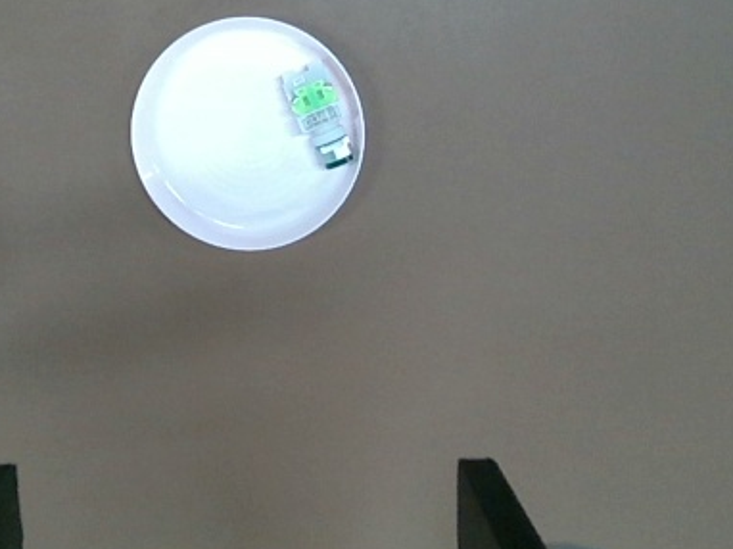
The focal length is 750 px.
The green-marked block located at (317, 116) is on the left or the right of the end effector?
Should be right.
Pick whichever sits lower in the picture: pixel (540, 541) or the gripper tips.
In the picture, pixel (540, 541) appears lower than the gripper tips.
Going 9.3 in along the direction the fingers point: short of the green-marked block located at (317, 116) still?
yes
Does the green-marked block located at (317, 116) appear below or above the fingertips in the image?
In the image, the green-marked block located at (317, 116) is above the fingertips.
